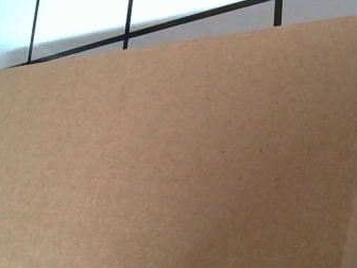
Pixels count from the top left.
[request] How do the top panel near column 154, row 199 and the surface at column 315, row 185 compare, which is closer to the camera? Tell me briefly.
[reply] The surface at column 315, row 185 is closer to the camera.
[request] If I'm looking through this camera, how far away is the surface at column 242, row 15 in m? Round it. Tell me briefly.
[reply] It's 0.21 metres away.
[request] what is distance of the surface at column 289, row 199 to the camera
Give it in m. Round it. Tell me briefly.
[reply] Estimated at 0.10 metres.
